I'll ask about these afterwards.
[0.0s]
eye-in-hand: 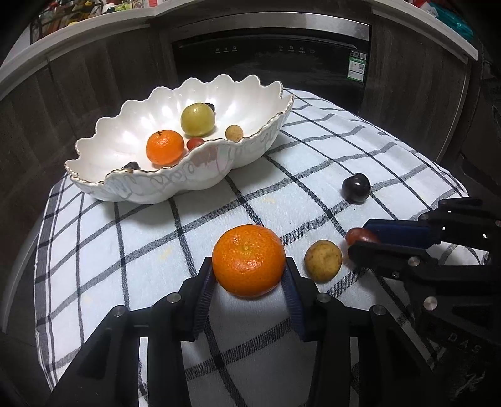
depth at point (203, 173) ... 0.134 m.
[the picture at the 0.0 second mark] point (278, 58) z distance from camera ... 0.393 m.
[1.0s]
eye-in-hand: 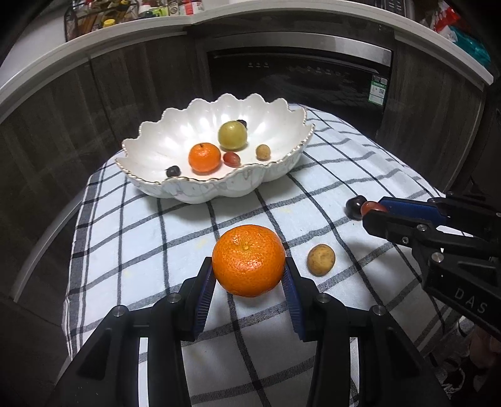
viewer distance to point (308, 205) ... 0.221 m.
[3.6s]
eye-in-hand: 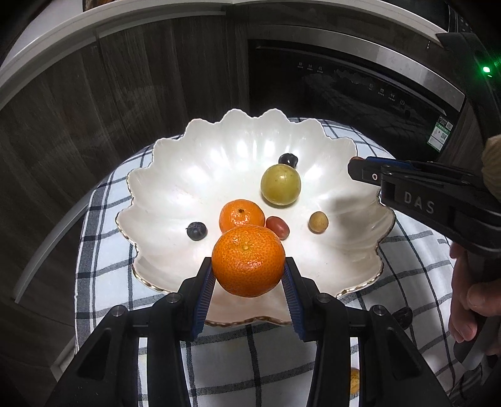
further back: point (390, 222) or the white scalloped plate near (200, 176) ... The white scalloped plate near (200, 176).
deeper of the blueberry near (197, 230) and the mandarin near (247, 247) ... The blueberry.
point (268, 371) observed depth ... 0.130 m.
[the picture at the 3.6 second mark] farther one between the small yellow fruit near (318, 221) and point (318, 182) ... Point (318, 182).
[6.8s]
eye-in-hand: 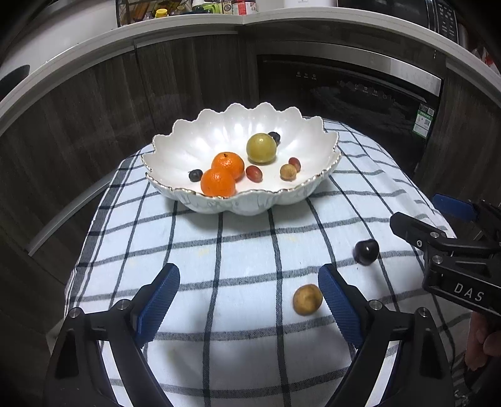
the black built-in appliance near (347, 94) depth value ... 0.406 m.
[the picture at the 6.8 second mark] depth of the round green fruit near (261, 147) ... 0.277 m.
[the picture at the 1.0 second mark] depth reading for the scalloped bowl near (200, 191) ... 0.177 m.
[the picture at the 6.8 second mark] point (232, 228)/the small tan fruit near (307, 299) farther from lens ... Point (232, 228).
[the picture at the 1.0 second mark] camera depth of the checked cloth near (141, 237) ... 0.204 m.
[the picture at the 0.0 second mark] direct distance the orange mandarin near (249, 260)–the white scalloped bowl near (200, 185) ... 0.078 m.
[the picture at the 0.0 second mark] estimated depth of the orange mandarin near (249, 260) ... 0.098 m.
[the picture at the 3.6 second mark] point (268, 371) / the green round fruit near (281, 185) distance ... 0.191 m.
